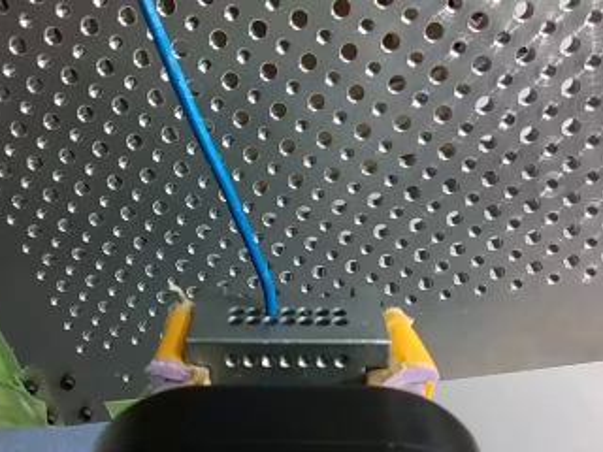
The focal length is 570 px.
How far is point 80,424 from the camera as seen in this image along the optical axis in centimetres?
41.1

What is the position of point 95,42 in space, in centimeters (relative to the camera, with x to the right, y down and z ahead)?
(-10.2, -9.1, 28.1)

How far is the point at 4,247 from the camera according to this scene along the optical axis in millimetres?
341

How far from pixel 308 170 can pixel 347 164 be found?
2.1 cm

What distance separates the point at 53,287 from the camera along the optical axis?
1.159 ft

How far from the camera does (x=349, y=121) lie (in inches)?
11.55

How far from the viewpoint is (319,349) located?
11.1cm

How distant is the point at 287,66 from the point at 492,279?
0.555 feet

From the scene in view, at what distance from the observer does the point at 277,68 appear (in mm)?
283

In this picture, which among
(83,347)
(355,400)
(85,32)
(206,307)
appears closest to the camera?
(355,400)

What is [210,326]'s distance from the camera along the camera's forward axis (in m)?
0.12

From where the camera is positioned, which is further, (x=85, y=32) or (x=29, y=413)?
(x=29, y=413)

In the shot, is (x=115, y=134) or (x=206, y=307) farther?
(x=115, y=134)

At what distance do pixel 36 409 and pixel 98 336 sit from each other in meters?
0.09

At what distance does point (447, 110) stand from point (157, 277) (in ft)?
0.64

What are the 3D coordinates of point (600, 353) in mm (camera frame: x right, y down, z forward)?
(183, 78, 355)

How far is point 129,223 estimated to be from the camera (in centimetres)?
32.8

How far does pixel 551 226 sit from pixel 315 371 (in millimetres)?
244

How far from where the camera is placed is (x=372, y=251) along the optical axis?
0.33 meters

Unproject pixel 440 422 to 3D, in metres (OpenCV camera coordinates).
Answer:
(0.020, 0.028, 0.080)

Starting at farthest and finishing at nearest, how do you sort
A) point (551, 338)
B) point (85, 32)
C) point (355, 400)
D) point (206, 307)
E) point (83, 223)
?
1. point (551, 338)
2. point (83, 223)
3. point (85, 32)
4. point (206, 307)
5. point (355, 400)

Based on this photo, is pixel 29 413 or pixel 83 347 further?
pixel 29 413

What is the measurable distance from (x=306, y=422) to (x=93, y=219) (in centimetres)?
28.4
